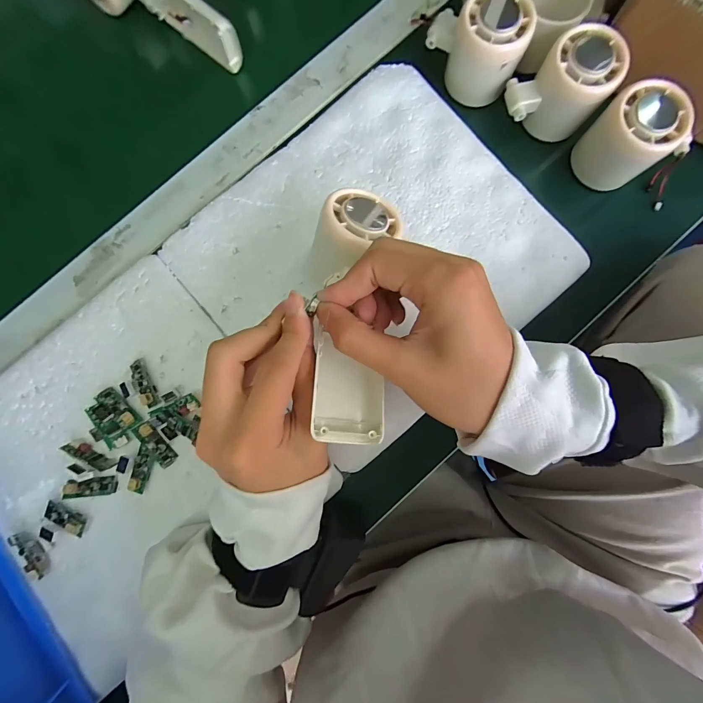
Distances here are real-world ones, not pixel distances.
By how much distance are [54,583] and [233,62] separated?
459 mm

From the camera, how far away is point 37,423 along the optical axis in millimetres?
271

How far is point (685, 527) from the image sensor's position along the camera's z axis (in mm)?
259

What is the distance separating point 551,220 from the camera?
0.280 m

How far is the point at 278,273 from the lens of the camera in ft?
0.924

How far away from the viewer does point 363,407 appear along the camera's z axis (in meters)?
0.205

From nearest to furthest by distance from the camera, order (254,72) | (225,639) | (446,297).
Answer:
(446,297)
(225,639)
(254,72)

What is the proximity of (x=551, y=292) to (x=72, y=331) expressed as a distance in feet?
1.305

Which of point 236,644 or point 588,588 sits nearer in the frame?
point 236,644

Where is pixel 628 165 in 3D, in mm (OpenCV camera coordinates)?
(215, -144, 260)

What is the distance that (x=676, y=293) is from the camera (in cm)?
25.2

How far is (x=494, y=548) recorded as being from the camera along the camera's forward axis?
32.1 cm

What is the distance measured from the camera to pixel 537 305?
0.917 feet

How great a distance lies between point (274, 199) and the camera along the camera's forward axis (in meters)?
0.283

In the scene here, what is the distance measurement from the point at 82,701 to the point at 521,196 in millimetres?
521

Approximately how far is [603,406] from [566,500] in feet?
0.750

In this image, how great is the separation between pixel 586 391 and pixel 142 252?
340mm

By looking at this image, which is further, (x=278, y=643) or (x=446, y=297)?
(x=278, y=643)

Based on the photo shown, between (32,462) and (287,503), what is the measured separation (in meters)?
0.236

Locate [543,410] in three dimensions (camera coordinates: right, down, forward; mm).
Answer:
(94, 28, 163)

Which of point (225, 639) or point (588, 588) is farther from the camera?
point (588, 588)

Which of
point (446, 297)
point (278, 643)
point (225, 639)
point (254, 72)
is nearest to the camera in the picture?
point (446, 297)

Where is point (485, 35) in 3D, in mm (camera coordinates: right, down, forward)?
(100, -236, 250)
